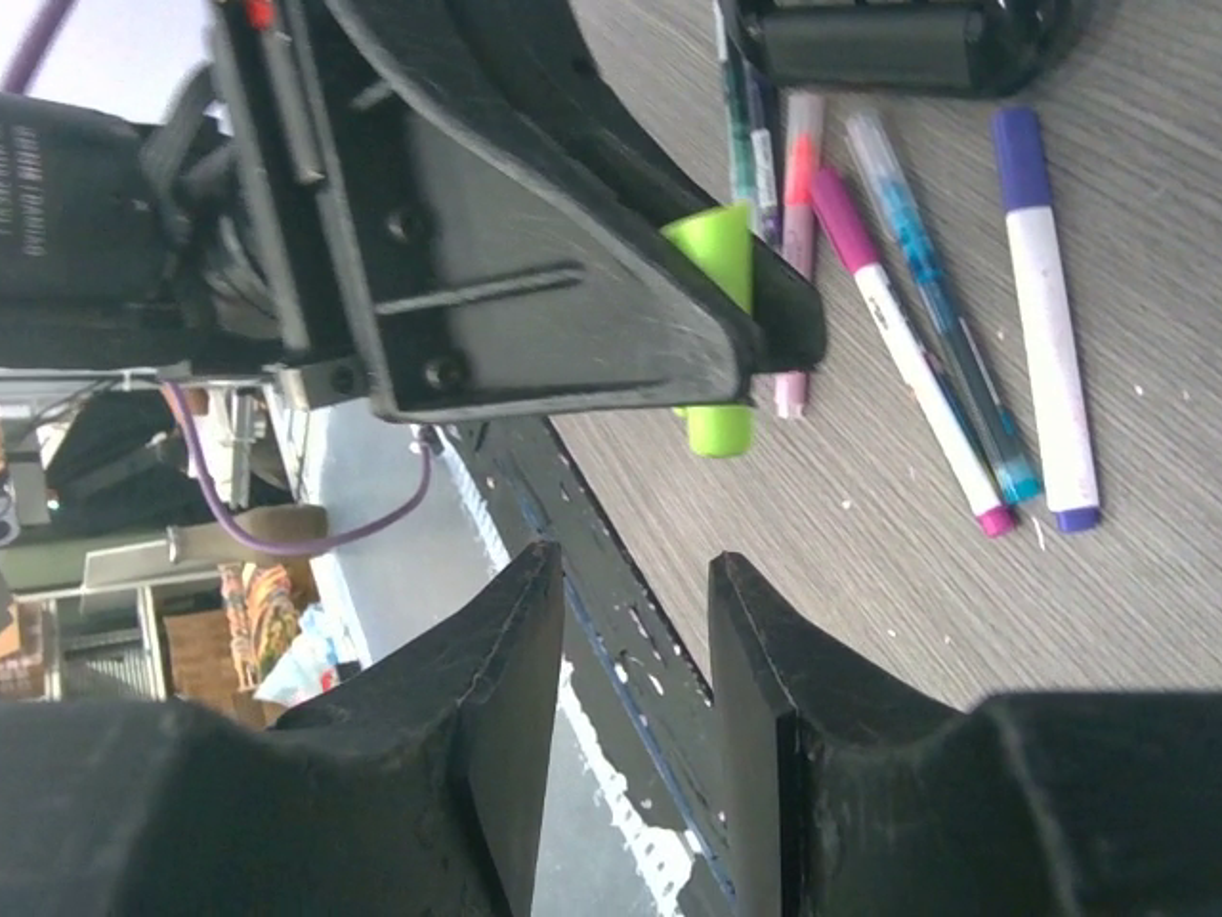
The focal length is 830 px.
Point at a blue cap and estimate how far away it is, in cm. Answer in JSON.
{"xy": [1014, 125], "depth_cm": 23.4}
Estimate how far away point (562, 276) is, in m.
0.141
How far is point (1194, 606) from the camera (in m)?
0.213
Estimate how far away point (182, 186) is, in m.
0.201
